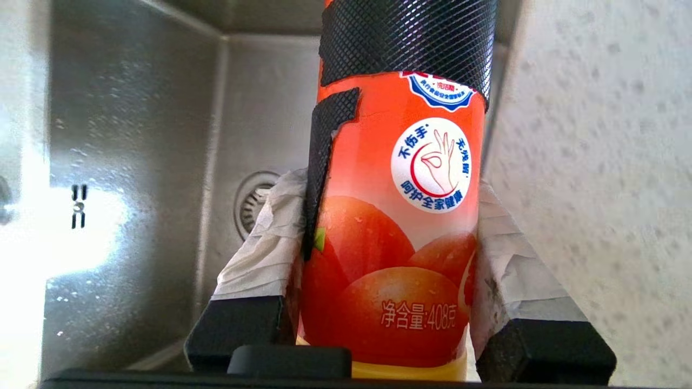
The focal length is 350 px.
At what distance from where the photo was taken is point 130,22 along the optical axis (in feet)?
1.209

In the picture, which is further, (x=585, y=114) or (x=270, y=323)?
(x=585, y=114)

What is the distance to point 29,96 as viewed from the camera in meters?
0.323

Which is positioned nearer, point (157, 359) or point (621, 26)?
point (621, 26)

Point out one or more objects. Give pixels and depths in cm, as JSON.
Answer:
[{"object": "upright orange detergent bottle", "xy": [389, 243], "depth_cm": 9.6}]

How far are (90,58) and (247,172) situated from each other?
0.208 m

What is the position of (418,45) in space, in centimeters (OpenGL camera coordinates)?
(2.0, 4.3, -9.7)

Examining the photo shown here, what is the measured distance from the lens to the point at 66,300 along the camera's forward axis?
0.384m

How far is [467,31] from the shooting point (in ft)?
0.329

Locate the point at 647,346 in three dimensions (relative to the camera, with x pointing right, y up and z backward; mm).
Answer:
(117, -57, -135)

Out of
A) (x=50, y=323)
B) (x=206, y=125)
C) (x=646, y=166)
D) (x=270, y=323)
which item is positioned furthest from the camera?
(x=206, y=125)

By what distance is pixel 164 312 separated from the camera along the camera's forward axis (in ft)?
1.616

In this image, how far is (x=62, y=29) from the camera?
0.325m

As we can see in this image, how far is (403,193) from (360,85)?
34mm

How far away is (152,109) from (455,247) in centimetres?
42.3

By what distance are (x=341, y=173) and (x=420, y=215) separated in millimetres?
26

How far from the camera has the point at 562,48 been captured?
14.5 cm

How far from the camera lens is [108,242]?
1.336ft
